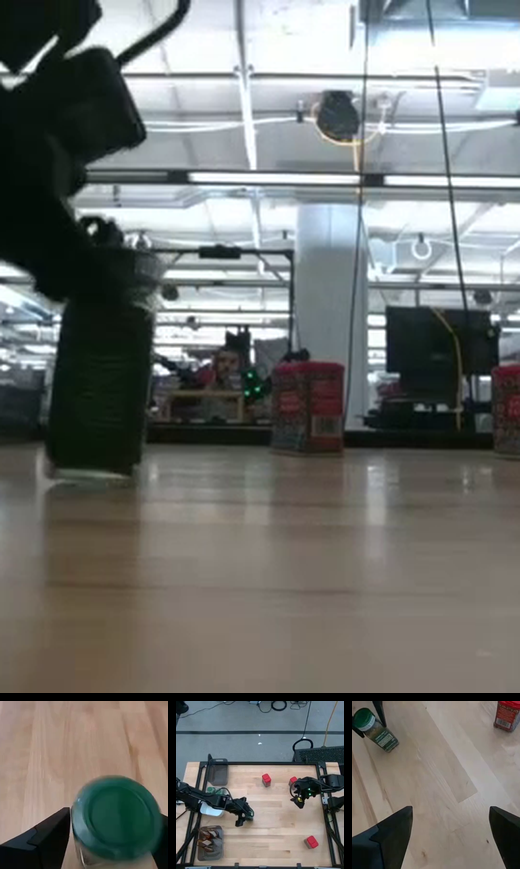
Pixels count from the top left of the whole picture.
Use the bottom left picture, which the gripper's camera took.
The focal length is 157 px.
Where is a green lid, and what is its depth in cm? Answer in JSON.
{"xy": [116, 821], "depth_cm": 7.1}
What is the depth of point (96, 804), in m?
0.074
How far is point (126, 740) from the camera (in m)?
0.235
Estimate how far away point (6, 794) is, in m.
0.182
